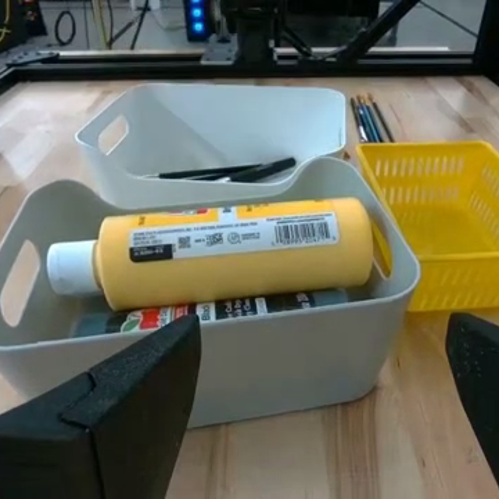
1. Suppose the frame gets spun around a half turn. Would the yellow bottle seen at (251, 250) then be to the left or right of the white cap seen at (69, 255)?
Left
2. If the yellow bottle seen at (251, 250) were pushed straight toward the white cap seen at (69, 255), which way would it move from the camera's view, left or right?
Left
